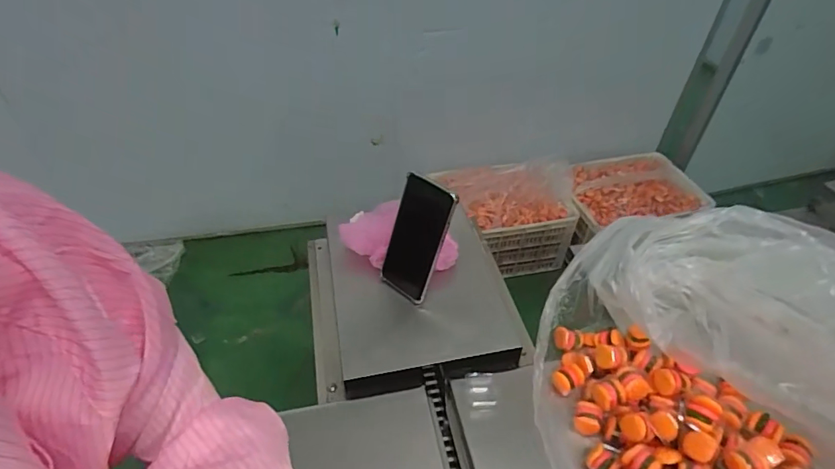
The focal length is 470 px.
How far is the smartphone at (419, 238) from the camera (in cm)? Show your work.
Edges: (434, 182), (396, 291)
True size across the view ≈ 15.2 cm
Size in pixels = sqrt((434 - 396)^2 + (291 - 182)^2) = 115 px
Distance from the camera = focal length * true size / size in pixels = 470 * 15.2 / 115 = 62.1 cm
